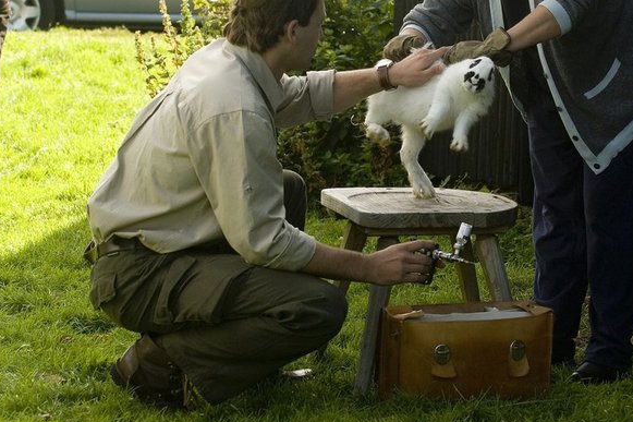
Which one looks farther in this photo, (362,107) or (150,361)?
(362,107)

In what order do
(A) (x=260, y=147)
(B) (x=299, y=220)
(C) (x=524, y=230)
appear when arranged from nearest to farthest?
(A) (x=260, y=147) → (B) (x=299, y=220) → (C) (x=524, y=230)

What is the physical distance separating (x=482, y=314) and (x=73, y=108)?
5712mm

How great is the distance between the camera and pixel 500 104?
24.6 ft

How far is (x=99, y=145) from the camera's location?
30.2 feet

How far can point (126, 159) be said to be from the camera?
470cm

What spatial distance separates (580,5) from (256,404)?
160 centimetres

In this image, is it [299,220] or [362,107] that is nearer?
[299,220]

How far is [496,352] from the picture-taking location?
4.77 meters

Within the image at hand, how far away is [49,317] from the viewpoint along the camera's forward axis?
6.02 m

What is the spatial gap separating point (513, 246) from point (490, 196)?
190cm

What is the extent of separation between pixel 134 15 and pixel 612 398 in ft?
30.5

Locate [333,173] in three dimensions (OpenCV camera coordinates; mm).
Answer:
(92, -194, 7970)

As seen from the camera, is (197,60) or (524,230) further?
(524,230)

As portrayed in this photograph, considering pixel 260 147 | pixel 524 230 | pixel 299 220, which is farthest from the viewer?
pixel 524 230

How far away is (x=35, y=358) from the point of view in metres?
5.46

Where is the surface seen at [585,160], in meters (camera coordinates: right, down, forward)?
(0.88, -0.16, 4.96)

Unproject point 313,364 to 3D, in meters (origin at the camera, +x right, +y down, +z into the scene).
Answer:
(-0.01, 0.53, 5.33)

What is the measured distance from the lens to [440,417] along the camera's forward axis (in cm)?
466

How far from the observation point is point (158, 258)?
4.65 metres

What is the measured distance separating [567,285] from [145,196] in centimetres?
161

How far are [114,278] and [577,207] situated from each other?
1646 mm

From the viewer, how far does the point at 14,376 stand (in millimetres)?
5237
